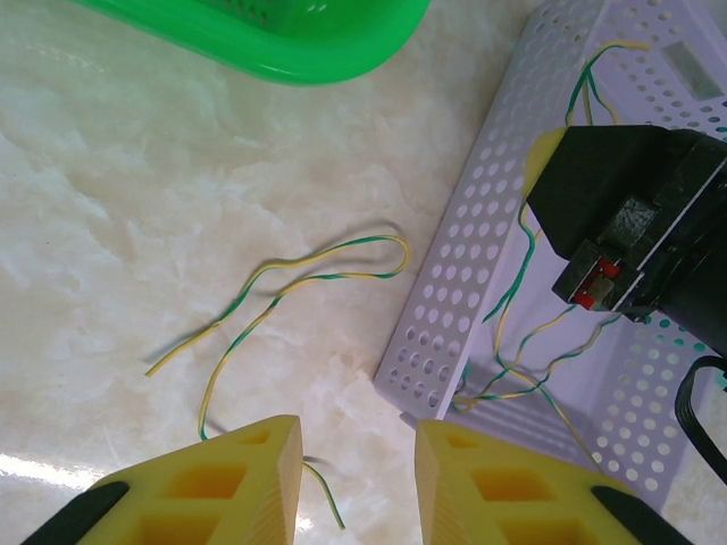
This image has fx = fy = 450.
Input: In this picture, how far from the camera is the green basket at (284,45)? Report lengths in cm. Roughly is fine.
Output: The green basket at (284,45) is at a depth of 16 cm.
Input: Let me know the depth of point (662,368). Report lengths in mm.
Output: Point (662,368) lies at roughly 375 mm from the camera.
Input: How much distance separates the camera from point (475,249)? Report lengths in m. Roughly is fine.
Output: From the lens, point (475,249) is about 0.27 m away.
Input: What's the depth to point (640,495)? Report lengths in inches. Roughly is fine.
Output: In this image, the depth of point (640,495) is roughly 14 in.
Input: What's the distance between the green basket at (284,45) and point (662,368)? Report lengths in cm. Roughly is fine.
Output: The segment joining the green basket at (284,45) and point (662,368) has a length of 39 cm.
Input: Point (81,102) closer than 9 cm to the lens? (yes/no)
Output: No.
